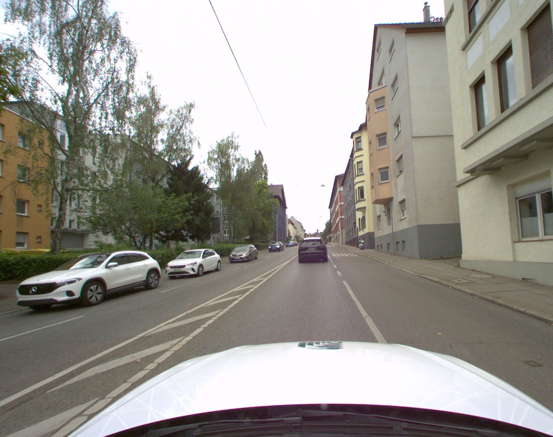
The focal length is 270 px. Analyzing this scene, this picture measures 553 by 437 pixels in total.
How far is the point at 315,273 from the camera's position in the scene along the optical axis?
12.4 m

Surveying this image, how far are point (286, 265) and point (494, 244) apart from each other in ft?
37.2

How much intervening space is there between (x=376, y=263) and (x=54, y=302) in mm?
14525

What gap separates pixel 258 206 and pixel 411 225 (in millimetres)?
32167

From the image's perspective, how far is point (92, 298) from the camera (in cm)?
902

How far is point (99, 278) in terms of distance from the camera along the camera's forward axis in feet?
30.4

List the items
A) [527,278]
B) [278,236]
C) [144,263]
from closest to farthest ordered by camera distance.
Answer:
[527,278] < [144,263] < [278,236]

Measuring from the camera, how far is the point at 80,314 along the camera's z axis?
26.3 ft

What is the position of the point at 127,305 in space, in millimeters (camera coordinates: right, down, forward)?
(-4334, 2581, 8686)

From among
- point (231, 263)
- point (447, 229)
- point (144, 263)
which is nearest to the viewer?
point (144, 263)

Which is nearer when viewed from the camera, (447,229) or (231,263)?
(447,229)

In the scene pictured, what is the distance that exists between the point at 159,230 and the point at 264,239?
38849mm

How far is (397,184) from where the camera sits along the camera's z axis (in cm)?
1963

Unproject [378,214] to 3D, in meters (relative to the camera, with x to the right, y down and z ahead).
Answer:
(10.24, -0.41, 26.11)

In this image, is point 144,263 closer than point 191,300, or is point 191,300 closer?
point 191,300

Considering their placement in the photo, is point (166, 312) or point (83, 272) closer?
point (166, 312)

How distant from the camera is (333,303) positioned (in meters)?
6.63

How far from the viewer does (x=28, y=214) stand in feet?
86.6

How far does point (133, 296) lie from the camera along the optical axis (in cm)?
1043

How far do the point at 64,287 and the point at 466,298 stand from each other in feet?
35.5

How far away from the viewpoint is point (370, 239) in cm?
3236

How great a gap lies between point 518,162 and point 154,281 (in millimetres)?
13605

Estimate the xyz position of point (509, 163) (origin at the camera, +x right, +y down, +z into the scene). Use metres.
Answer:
(7.17, -1.68, 7.57)
